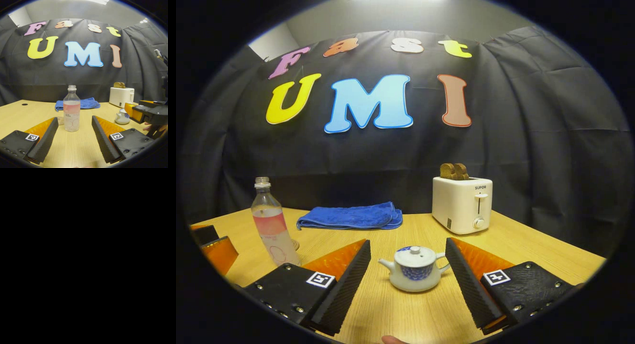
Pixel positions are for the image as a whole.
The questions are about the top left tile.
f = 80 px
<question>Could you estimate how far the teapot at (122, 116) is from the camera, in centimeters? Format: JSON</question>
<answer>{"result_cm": 28.9}</answer>
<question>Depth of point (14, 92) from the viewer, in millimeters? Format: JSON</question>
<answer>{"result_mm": 570}</answer>
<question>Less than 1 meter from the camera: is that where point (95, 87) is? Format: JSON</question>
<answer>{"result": true}</answer>
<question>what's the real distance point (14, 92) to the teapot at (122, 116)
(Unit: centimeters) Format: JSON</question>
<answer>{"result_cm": 101.4}</answer>
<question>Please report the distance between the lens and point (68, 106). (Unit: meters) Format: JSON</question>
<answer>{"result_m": 0.244}</answer>
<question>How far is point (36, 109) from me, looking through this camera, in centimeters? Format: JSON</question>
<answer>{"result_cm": 46.1}</answer>
